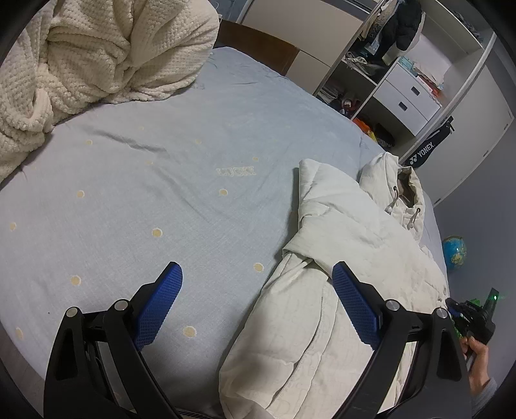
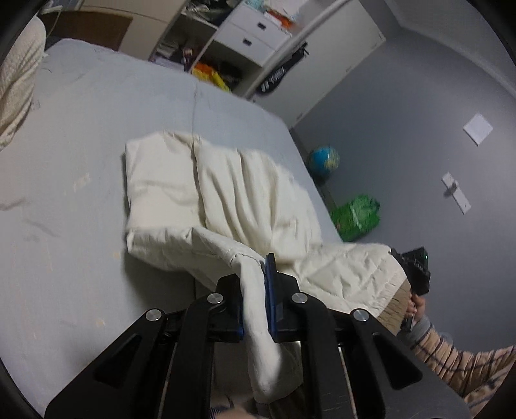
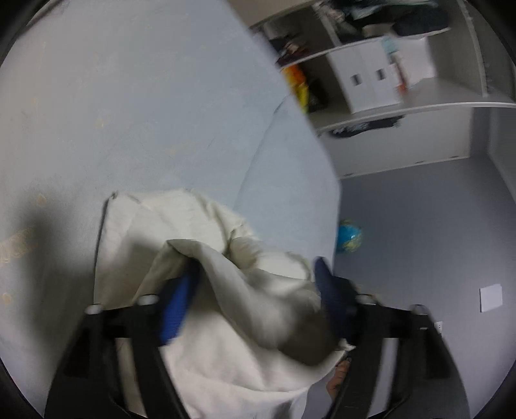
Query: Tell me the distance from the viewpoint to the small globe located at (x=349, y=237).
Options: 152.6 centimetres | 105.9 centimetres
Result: 152.6 centimetres
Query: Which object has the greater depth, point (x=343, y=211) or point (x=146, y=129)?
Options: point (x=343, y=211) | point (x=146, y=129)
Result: point (x=343, y=211)
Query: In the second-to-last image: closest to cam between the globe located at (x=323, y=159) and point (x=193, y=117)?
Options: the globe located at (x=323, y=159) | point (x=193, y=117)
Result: point (x=193, y=117)
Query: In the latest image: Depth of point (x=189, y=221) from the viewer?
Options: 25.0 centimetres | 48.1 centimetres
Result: 25.0 centimetres
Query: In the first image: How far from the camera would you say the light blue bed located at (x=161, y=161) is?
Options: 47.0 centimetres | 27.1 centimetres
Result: 27.1 centimetres
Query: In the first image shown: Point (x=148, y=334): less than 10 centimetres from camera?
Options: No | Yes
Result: Yes
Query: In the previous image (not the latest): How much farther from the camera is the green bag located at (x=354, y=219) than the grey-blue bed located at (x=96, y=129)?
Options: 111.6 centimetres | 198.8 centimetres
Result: 111.6 centimetres
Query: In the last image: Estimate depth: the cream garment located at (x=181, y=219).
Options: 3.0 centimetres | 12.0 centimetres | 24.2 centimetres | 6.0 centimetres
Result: 24.2 centimetres
